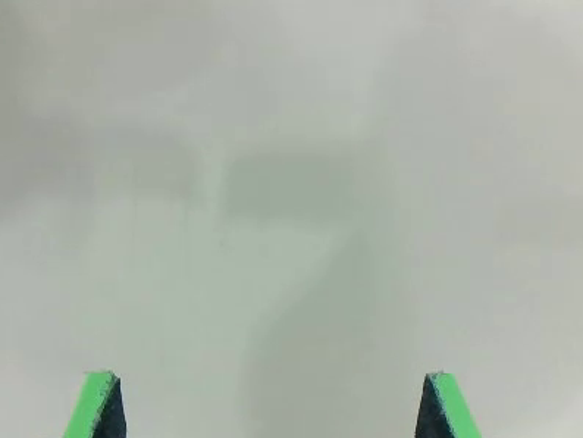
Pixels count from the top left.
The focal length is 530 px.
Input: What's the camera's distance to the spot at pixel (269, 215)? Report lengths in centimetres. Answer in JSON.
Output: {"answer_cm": 27.9}
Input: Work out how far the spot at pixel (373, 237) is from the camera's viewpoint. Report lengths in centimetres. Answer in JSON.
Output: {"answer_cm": 28.2}
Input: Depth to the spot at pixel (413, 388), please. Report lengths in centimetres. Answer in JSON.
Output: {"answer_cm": 28.6}
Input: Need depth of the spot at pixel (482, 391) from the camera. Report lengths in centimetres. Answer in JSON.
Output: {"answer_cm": 28.8}
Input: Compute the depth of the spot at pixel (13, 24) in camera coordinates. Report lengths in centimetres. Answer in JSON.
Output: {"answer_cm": 26.9}
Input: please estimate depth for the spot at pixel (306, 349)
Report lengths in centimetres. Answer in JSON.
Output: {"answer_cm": 28.2}
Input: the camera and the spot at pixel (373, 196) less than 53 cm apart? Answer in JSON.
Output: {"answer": true}
